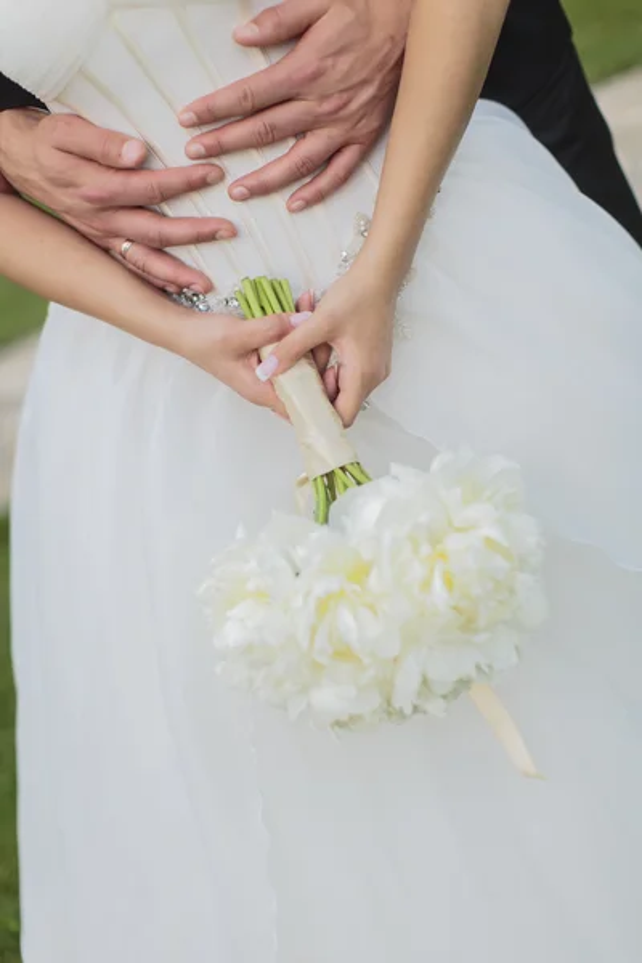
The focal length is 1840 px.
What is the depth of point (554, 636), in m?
1.44
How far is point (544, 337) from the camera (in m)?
1.52
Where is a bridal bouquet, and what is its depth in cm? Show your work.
Pixel: (376, 573)
Opposite edges: (247, 281), (434, 711)
Size in the image = sqrt((434 - 247)^2 + (711 - 281)^2) = 469 px
Real size: about 31.0 cm
Distance = focal length * real size / size in the image = 1840 * 31.0 / 469 = 121.6 cm
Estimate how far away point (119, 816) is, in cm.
149.9
